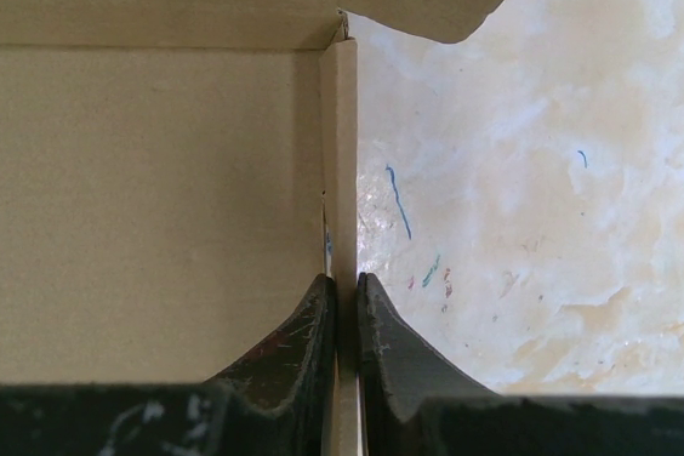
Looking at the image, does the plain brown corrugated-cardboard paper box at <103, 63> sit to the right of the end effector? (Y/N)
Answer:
N.
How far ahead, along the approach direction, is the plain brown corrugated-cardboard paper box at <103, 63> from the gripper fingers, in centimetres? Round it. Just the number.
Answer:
4
